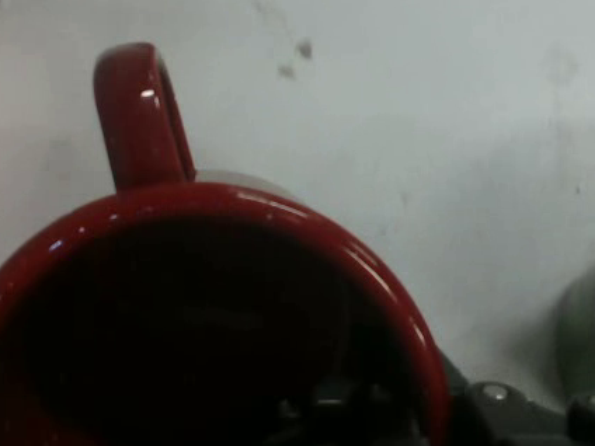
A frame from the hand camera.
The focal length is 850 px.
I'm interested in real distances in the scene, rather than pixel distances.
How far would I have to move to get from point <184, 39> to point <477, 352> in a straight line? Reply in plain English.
From point <184, 39> to point <477, 352> it is 16.1 cm.

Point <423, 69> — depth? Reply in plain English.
Along the camera's viewing axis, point <423, 69> is 32.4 cm out.

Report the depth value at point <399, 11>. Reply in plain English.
Point <399, 11> is at a depth of 33.0 cm.

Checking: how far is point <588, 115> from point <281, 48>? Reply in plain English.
Point <281, 48> lies at a distance from point <588, 115> of about 11.6 cm.

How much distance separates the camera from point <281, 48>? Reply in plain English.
Point <281, 48> is at a depth of 32.8 cm.

